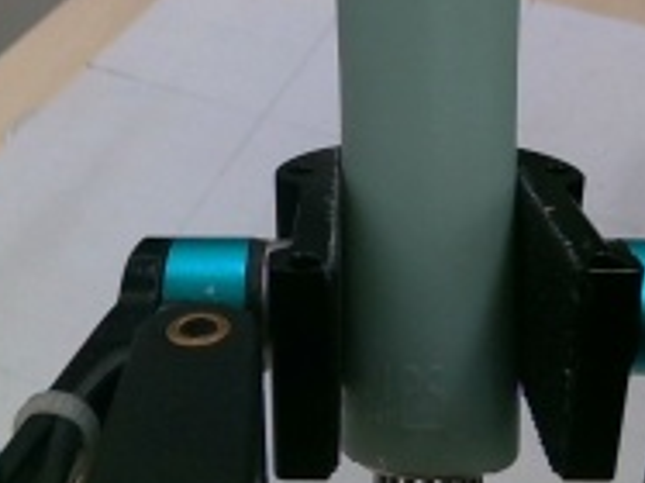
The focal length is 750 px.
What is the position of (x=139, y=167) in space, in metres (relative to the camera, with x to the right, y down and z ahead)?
(-0.106, -0.044, 0.437)

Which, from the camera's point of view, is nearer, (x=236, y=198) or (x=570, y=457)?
(x=570, y=457)

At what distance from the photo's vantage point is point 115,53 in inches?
19.78

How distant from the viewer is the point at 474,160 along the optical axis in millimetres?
78

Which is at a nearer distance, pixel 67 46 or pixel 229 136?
pixel 229 136

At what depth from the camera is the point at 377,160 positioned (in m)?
0.080

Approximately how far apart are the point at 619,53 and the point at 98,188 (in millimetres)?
355

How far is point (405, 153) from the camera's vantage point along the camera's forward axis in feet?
0.256

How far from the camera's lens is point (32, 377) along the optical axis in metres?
0.354

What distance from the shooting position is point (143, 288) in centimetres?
8.4

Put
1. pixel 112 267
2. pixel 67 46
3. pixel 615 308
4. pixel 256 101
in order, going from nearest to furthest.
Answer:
1. pixel 615 308
2. pixel 112 267
3. pixel 256 101
4. pixel 67 46

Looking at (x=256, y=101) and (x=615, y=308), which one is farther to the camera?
(x=256, y=101)

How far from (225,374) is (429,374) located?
0.029 meters

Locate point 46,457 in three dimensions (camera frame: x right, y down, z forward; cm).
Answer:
(-2.2, 1.7, 6.3)

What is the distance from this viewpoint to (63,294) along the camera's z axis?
382 millimetres

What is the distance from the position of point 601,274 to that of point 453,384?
0.023m

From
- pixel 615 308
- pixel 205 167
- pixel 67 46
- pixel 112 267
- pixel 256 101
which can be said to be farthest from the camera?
pixel 67 46

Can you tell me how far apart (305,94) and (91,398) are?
41.9cm

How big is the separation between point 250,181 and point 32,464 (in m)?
0.371

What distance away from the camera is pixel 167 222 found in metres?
0.411

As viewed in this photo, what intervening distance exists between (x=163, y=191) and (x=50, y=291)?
0.271 feet

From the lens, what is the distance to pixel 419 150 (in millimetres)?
78

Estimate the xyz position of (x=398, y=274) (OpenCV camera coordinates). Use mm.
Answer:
(9, 4, 86)
